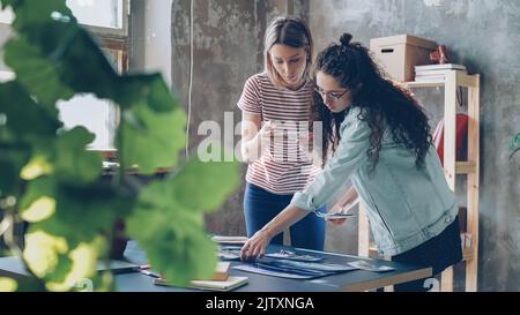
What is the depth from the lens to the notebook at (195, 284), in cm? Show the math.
Edges: (155, 284), (248, 283)
Physical size across the line of sight ≈ 23.2 cm
Apparent size = √((248 - 155)² + (284 - 283)²) = 93 px
Focal length ≈ 650 px
Depth = focal length × physical size / apparent size = 650 × 23.2 / 93 = 162.2 cm
